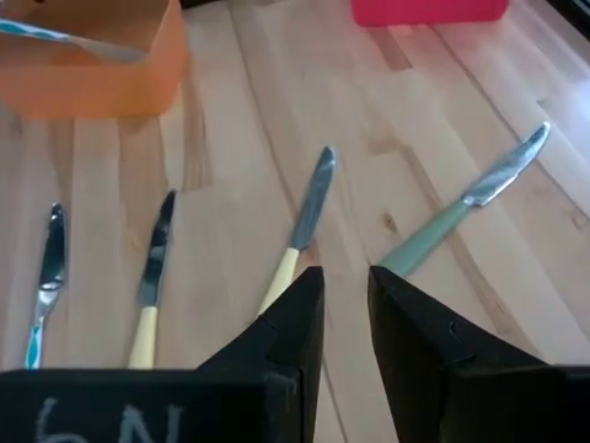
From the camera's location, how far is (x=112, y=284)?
0.320 meters

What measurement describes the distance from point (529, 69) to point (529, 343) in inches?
10.89

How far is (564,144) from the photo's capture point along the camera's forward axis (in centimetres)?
33.8

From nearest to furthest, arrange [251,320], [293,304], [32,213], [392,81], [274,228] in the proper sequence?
1. [293,304]
2. [251,320]
3. [274,228]
4. [32,213]
5. [392,81]

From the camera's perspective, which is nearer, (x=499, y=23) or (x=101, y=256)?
(x=101, y=256)

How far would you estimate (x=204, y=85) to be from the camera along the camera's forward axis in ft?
1.401

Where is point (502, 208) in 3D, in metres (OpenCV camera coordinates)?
(0.167, -0.010, 0.314)

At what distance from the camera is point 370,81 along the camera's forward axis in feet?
1.320

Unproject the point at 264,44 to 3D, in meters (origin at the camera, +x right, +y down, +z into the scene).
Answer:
(-0.033, -0.198, 0.450)

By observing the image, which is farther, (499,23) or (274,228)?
(499,23)

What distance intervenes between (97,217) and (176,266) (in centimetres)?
9.3

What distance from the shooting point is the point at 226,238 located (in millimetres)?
330

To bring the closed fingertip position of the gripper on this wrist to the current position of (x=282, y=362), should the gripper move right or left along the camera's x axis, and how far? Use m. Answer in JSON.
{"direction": "left", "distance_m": 0.018}

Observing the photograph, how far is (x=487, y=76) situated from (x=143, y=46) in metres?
0.380

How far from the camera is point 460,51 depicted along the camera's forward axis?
410mm

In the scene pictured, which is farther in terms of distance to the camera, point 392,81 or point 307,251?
point 392,81

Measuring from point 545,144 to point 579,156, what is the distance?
0.029m

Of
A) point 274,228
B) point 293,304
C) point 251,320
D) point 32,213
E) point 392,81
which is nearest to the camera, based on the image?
point 293,304

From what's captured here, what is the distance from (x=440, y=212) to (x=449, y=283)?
60 millimetres

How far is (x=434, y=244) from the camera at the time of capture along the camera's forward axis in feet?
0.986

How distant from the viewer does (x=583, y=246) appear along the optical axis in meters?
0.290

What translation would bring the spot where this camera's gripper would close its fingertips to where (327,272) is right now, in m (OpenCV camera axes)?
(0.009, 0.021, 0.196)

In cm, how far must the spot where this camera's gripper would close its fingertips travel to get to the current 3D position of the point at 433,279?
20.4

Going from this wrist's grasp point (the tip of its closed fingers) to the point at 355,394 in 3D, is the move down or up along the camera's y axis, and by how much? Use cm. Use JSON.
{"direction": "down", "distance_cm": 9.5}

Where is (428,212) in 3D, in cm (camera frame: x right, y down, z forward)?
(10.8, -0.8, 32.0)

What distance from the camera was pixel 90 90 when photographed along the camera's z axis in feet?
1.257

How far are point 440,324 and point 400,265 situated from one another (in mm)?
227
